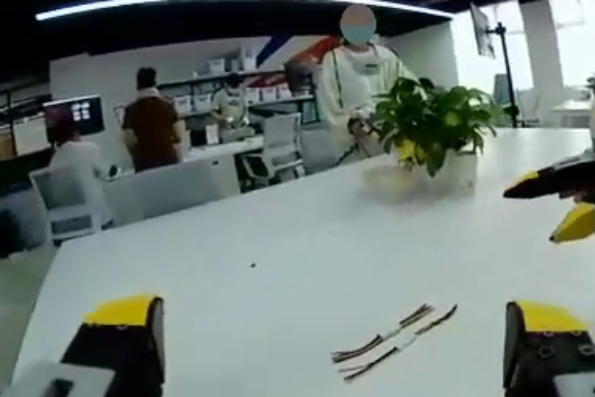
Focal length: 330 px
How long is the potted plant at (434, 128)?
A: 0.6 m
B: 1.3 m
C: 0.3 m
C
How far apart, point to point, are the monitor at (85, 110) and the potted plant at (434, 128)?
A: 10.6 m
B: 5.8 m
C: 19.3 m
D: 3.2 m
D
